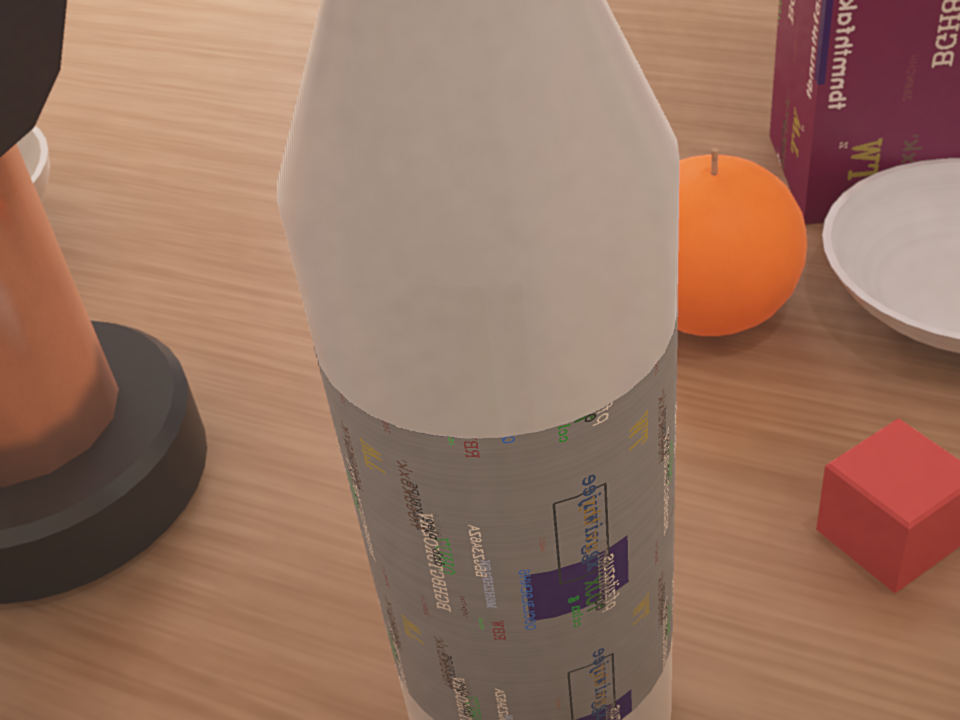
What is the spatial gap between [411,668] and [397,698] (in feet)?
0.217

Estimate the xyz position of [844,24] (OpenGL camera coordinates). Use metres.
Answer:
(0.137, 0.126, -0.444)

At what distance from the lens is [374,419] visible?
22.6cm

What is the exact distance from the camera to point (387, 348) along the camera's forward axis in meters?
0.209

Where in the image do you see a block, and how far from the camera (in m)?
[893, 504], 0.346 m

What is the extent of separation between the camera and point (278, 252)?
529 mm

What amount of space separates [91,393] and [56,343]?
0.087ft

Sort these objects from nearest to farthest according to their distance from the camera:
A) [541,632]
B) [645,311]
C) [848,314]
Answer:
[645,311] < [541,632] < [848,314]

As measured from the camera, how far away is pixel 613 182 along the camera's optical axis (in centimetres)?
19.7

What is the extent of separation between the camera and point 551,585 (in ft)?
0.815

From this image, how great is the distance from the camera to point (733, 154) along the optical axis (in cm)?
55.2

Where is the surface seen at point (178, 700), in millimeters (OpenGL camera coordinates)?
(-92, -104, -359)

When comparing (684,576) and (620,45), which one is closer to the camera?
(620,45)

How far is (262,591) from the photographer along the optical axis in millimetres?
387

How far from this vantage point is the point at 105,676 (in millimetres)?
368

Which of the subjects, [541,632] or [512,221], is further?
[541,632]

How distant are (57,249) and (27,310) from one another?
26 mm

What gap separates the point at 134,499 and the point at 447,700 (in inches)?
5.92
